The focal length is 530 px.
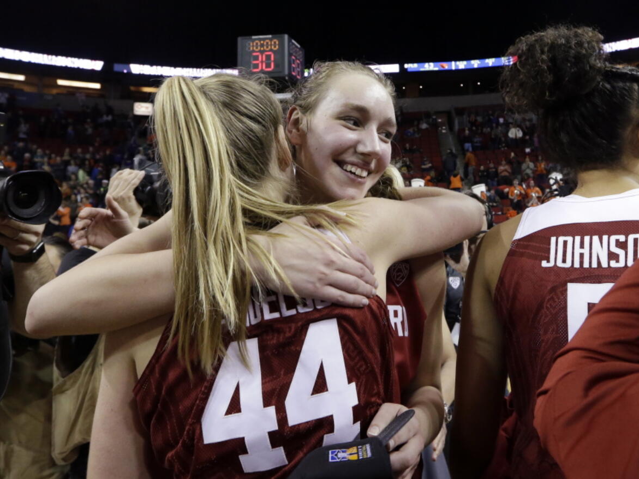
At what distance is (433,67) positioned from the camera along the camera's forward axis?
22.0 metres

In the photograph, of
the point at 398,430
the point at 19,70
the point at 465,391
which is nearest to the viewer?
the point at 398,430

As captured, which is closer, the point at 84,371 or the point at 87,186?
the point at 84,371

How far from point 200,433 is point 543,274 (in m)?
0.75

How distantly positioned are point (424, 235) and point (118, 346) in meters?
0.63

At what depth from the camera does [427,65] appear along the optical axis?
2209 cm

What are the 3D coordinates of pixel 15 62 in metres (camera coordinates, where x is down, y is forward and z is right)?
(-6.61, 19.86, -11.35)

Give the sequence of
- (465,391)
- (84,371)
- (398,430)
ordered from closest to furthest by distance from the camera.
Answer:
1. (398,430)
2. (465,391)
3. (84,371)

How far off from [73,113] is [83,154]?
3.70 meters

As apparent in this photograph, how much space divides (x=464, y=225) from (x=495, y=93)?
21705 millimetres

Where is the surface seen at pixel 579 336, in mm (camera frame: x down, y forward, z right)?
(121, 666, 323)

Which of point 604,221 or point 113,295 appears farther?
point 604,221

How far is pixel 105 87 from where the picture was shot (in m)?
22.6

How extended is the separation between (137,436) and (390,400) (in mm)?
496

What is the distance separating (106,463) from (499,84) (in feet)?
4.26

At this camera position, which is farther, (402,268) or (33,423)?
(33,423)

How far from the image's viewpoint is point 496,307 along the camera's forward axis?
4.00ft

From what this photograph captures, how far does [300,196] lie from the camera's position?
1.43 meters

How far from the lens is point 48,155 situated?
17.0 m

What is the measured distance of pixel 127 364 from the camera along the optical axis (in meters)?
1.00

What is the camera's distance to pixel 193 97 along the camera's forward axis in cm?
101

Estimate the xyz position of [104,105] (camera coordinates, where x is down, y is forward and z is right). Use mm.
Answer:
(-5282, 20906, -8443)

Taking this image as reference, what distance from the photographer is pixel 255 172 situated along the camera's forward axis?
1065 millimetres
